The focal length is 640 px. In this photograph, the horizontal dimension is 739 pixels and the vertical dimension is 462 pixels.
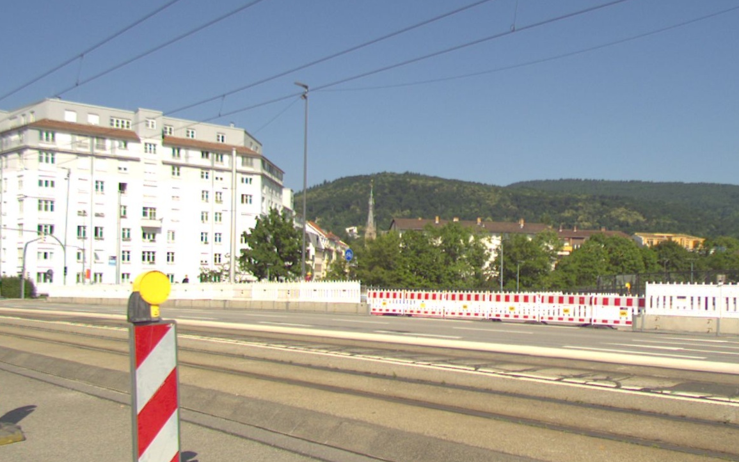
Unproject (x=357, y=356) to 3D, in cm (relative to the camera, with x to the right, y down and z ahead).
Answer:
(-18, 196, 1017)

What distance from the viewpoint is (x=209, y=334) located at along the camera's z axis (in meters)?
15.3

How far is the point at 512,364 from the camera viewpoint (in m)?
9.14

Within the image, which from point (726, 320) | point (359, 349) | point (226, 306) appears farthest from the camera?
point (226, 306)

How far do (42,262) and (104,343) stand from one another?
7526 cm

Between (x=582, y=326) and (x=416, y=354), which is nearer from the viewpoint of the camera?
(x=416, y=354)

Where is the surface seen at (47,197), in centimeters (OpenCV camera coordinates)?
(-3832, -377, 8088)

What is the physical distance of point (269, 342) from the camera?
43.2ft

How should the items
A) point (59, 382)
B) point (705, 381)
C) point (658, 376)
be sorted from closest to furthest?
point (705, 381) < point (658, 376) < point (59, 382)

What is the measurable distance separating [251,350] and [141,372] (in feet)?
8.79

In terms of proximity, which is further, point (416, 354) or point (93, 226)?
point (93, 226)

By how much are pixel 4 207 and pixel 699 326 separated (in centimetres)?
8618

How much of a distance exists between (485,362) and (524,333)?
30.4 ft

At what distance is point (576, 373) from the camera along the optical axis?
807 centimetres

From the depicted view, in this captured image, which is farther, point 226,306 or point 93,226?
point 93,226

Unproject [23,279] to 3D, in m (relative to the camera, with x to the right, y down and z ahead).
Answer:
(-39.94, 5.63, 78.11)

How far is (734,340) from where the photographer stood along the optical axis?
15903mm

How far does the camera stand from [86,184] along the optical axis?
83.1 m

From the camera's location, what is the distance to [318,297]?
30346 millimetres

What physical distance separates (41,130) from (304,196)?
5725 cm

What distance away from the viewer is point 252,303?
112 ft

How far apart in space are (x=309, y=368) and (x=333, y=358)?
0.94m

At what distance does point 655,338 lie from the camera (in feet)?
53.5
